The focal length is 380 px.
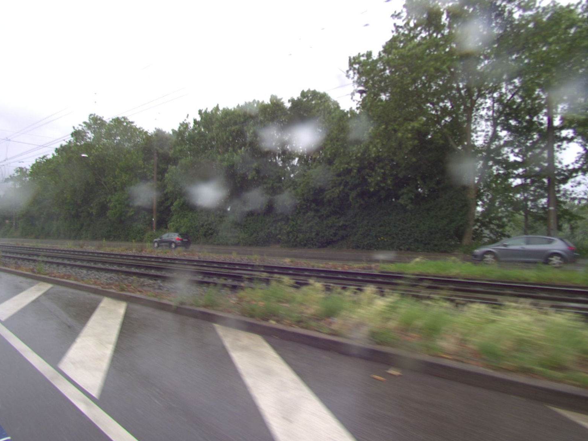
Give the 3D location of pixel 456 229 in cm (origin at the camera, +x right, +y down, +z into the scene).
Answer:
(1054, 58, 2529)

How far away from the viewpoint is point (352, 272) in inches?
507

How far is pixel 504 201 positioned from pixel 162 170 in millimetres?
39401

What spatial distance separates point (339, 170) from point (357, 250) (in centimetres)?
622

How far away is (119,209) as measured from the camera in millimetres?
47009

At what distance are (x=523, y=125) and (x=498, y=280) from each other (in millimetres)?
19541

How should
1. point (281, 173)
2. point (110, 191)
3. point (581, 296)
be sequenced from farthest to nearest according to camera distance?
point (110, 191) → point (281, 173) → point (581, 296)

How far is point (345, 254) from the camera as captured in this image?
87.6 feet

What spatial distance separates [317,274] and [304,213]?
19.4 m

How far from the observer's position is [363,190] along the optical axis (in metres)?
28.4

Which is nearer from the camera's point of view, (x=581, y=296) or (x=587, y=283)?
(x=581, y=296)

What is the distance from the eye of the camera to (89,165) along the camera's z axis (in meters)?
48.3

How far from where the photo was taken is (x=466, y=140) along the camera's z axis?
29.2 meters

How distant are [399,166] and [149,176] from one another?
3282 centimetres

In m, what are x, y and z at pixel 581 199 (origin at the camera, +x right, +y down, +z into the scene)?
(18.87, -1.34, 26.04)

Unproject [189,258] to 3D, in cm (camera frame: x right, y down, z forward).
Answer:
(-531, 189, 1889)

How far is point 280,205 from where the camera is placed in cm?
3299

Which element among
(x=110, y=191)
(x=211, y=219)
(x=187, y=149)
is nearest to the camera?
(x=211, y=219)

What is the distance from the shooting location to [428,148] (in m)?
26.7

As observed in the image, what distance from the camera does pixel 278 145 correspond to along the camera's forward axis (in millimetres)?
35553

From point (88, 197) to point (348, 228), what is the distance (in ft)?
142

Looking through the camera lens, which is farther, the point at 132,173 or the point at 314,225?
the point at 132,173

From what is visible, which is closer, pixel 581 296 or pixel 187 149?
pixel 581 296
